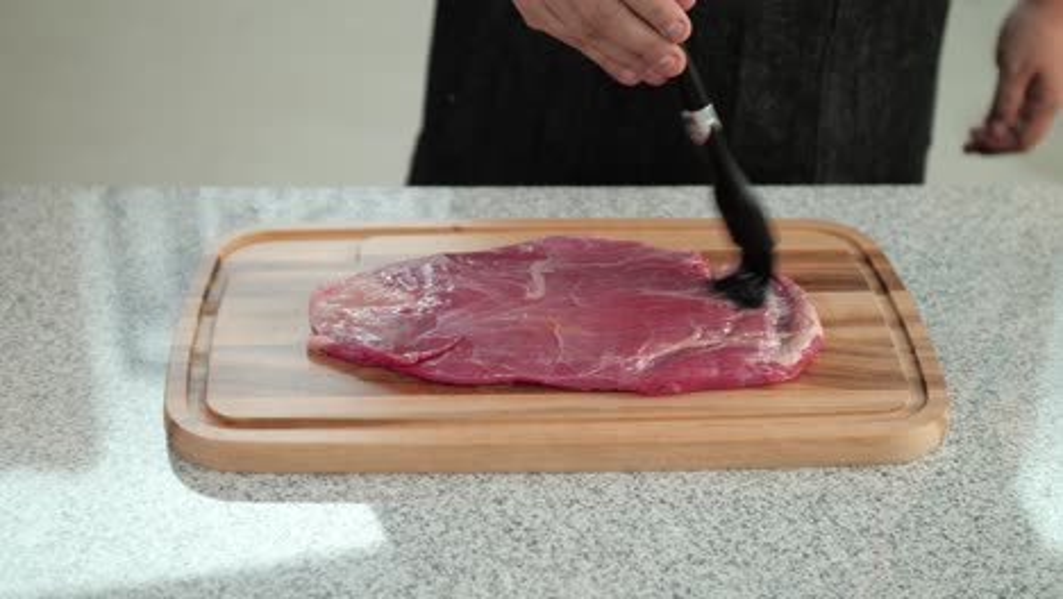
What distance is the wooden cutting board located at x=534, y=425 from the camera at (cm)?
The wooden cutting board located at x=534, y=425 is at a depth of 120.6 cm.
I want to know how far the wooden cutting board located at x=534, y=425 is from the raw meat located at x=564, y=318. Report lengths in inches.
The distance of the wooden cutting board located at x=534, y=425 from the raw meat located at x=564, y=318 is about 4.3 in.
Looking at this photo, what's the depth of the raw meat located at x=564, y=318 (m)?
The raw meat located at x=564, y=318 appears at a camera distance of 1.296 m.
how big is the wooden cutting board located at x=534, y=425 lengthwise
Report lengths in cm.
Lengthwise, the wooden cutting board located at x=534, y=425 comes in at around 43.0 cm.
